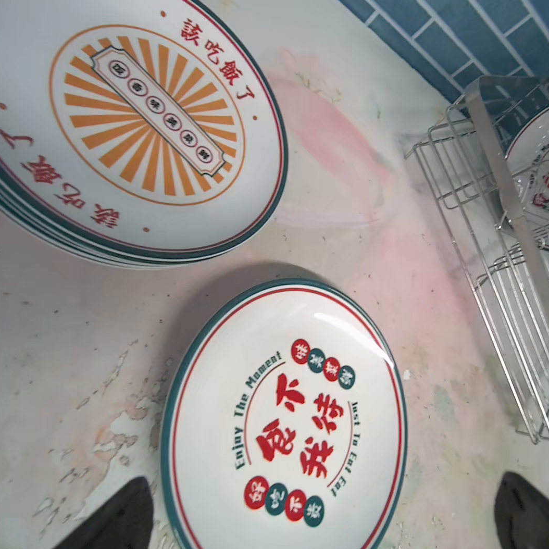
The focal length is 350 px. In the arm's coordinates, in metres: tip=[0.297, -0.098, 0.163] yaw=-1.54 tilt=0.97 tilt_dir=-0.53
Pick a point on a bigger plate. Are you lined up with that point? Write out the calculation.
Bigger plate: pixel (111, 100)
Where the gripper would land if lowered straight down: (170, 450)
Error right in the picture ≈ -0.057 m
Error up in the picture ≈ 0.181 m
Picture right, in the arm's axes = (cos(yaw), sin(yaw)) = (cos(-1.54), sin(-1.54)) = (0.031, -1.000)
Picture up, in the arm's axes = (-sin(yaw), cos(yaw)) = (1.000, 0.031)
Move = error right * picture right + error up * picture up = -0.057 * (0.031, -1.000) + 0.181 * (1.000, 0.031) = (0.179, 0.063) m
New position = tip + move = (0.297, -0.098) + (0.179, 0.063) = (0.476, -0.035) m
Length of the move = sqrt(0.179^2 + 0.063^2) = 0.190 m
Lined up (within 0.02 m)? 0.190 >= 0.02, so no
